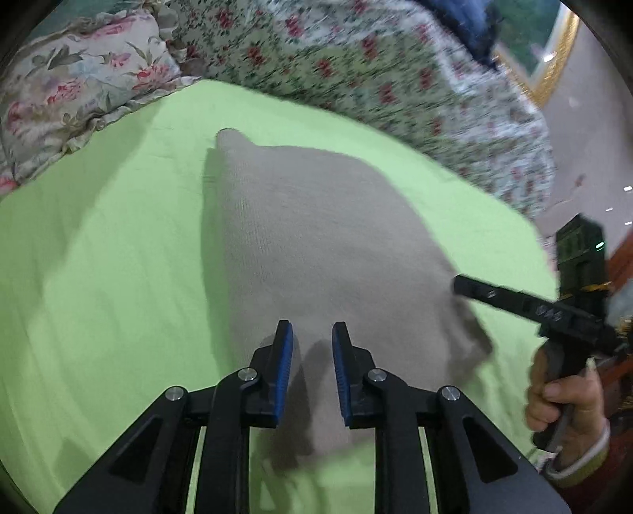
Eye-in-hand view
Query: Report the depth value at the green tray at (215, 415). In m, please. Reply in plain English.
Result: I can't see the green tray here.
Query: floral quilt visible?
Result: Yep
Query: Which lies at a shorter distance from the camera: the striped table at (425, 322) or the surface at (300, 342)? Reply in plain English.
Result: I don't see a striped table.
